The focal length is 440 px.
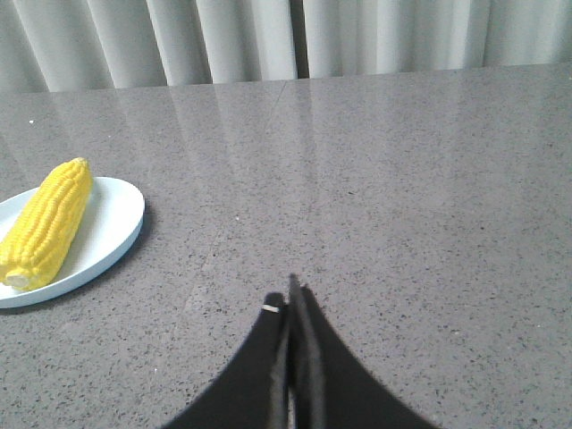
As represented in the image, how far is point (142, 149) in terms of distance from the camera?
1.951ft

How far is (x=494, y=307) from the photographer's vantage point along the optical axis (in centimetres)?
30.9

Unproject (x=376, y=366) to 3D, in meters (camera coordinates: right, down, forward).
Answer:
(0.059, 0.103, 0.281)

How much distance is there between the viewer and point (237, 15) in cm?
74.9

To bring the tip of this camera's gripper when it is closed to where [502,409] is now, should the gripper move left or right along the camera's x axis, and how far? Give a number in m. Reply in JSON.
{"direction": "right", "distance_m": 0.121}

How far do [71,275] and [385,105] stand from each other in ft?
1.481

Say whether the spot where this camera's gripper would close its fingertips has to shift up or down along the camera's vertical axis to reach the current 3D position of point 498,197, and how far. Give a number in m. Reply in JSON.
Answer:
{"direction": "up", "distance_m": 0.038}

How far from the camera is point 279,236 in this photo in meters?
0.402

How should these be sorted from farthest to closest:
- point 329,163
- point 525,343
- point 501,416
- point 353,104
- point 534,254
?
point 353,104, point 329,163, point 534,254, point 525,343, point 501,416

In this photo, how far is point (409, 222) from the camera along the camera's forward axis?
398 mm

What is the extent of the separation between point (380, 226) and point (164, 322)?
0.201 metres

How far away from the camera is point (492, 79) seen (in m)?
0.655

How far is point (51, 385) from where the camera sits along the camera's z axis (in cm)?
29.7

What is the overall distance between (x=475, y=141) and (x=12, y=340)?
1.604 feet

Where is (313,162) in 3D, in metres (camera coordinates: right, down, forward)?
(0.035, -0.049, 0.512)

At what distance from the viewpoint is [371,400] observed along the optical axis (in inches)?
2.64

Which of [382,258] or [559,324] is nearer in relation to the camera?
[559,324]

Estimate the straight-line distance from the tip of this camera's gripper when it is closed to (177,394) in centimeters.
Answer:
19.9

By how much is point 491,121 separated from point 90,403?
0.510 meters

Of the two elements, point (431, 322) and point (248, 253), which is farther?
point (248, 253)

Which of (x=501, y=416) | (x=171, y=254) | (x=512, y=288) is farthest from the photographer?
(x=171, y=254)

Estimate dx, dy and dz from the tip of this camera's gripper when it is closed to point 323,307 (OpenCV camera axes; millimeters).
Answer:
(27, 44, 210)

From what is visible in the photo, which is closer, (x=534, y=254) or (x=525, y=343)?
(x=525, y=343)

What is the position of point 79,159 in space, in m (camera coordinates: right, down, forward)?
(-0.221, -0.048, 0.480)

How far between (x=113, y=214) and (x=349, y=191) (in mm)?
245

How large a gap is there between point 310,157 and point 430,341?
0.279 meters

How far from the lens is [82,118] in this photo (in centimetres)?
71.9
